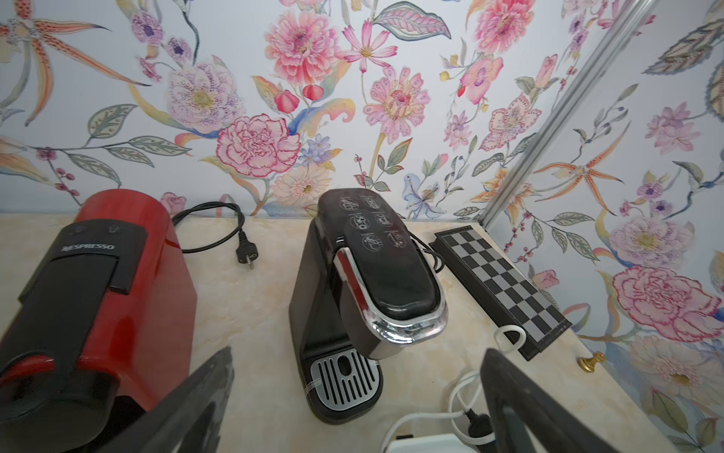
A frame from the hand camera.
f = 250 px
Operator: Which lies at a shorter distance from the camera: the surface at 162,95 or the surface at 357,131?
[A] the surface at 162,95
[B] the surface at 357,131
Robot: [A]
Operator: The surface at 254,423 vs the surface at 269,76, which is nearer the lens?
[A] the surface at 269,76
[B] the surface at 254,423
Robot: [B]
Operator: Ranking the surface at 334,162 and the surface at 136,359 by distance from the camera, which comes out farther?
[A] the surface at 136,359
[B] the surface at 334,162
Robot: [B]
Operator: Depth reading at the surface at 452,114?
[A] 1.274 m
[B] 0.611 m
[C] 2.655 m
[D] 5.533 m
Robot: [B]
Operator: What's the 3D distance the surface at 254,423 to the surface at 334,162?
[A] 0.212 m
[B] 0.460 m
Robot: [B]
